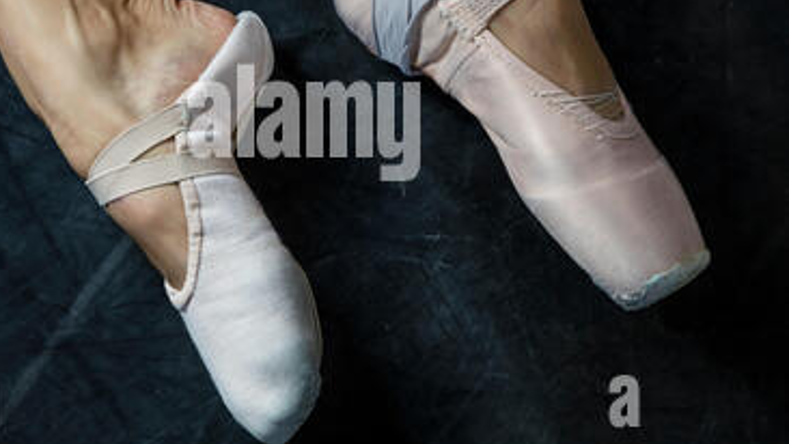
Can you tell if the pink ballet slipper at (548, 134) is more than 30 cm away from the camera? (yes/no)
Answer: yes
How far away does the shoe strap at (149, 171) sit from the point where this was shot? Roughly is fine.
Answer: 67 cm
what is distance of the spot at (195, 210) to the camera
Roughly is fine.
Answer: 67 cm
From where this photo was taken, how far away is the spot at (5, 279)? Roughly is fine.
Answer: 73 cm
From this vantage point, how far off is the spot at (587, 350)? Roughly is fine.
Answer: 73 cm
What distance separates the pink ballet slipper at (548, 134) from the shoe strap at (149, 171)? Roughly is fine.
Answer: 18 cm
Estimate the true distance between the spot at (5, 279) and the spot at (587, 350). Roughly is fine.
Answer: 29 cm
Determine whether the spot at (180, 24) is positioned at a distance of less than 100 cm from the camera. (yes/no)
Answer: yes
